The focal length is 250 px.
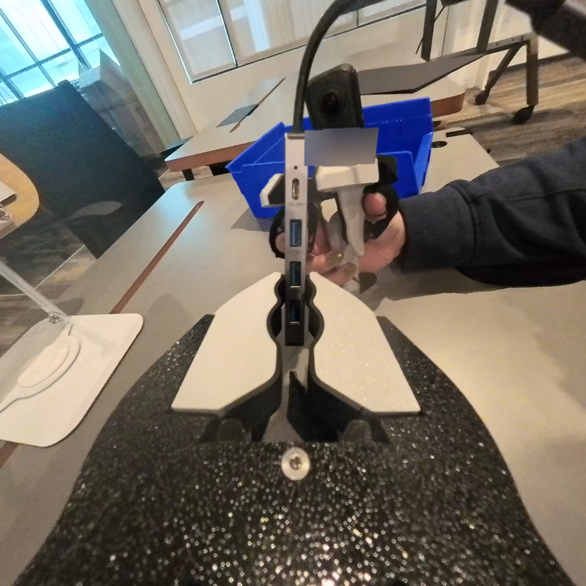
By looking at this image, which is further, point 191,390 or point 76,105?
point 76,105

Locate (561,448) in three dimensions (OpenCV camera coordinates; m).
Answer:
(0.177, 0.103, 0.163)

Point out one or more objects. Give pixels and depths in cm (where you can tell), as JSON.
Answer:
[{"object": "blue bin", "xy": [403, 149]}, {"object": "silver hub", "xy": [296, 203], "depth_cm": 10.7}]

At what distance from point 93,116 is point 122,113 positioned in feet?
9.829

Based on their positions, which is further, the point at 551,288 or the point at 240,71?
the point at 240,71

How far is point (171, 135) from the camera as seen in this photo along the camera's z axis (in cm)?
361.7

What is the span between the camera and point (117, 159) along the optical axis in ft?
3.399

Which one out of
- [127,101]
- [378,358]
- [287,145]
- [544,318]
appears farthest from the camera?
[127,101]

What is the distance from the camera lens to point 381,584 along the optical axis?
1.44 inches

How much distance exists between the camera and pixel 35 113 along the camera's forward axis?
33.19 inches

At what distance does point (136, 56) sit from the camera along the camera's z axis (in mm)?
3054

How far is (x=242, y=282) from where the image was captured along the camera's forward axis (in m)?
0.356

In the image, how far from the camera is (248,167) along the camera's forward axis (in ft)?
1.267

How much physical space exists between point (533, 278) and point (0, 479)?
22.02 inches

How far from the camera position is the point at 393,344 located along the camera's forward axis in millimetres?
83

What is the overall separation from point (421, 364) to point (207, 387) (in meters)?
0.064

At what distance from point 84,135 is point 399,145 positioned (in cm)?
117.3

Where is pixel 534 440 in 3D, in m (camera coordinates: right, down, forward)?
(0.165, 0.101, 0.168)
